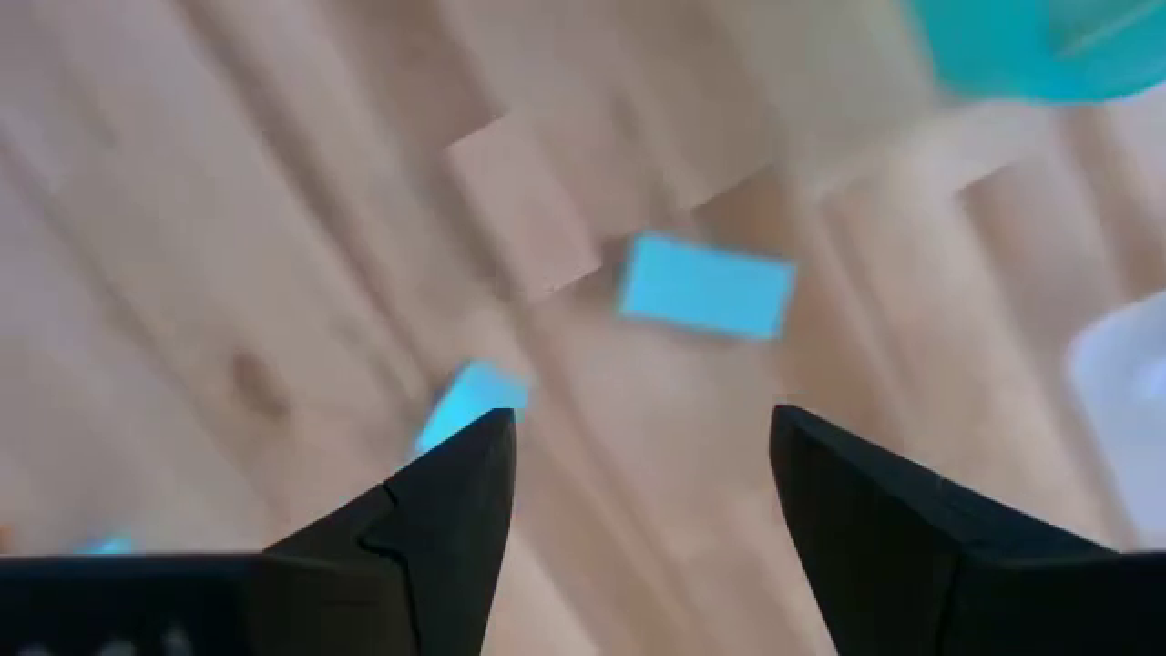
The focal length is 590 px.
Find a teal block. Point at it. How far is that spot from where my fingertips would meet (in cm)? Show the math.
Where the fingertips would meet: at (652, 429), depth ≈ 10.9 cm
Teal block: at (702, 288), depth ≈ 22.5 cm
Forward = object depth - fingertip depth = 22.5 - 10.9 = 11.6 cm
Right of the fingertips ≈ 3.0 cm
Down from the fingertips ≈ -3.4 cm
Distance = √(forward² + right² + down²) = √(11.6² + 3.0² + (-3.4)²) = 12.5 cm
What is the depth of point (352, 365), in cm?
25.2
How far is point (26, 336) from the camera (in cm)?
25.3
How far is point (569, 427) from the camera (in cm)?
25.5
